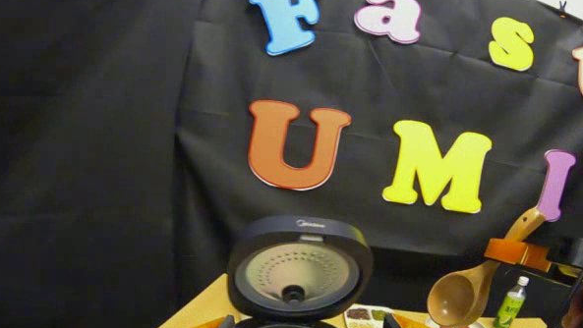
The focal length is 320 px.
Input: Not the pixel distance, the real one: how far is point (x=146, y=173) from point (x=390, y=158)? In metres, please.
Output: 0.746 m
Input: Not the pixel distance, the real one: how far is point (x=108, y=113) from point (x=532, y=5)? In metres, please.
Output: 1.497 m
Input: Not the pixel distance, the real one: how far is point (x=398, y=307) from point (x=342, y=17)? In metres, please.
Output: 1.119 m
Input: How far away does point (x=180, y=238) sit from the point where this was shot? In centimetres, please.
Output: 100.5 cm
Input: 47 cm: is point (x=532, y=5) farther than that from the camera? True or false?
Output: true
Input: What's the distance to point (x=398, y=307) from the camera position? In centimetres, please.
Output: 88.8 cm
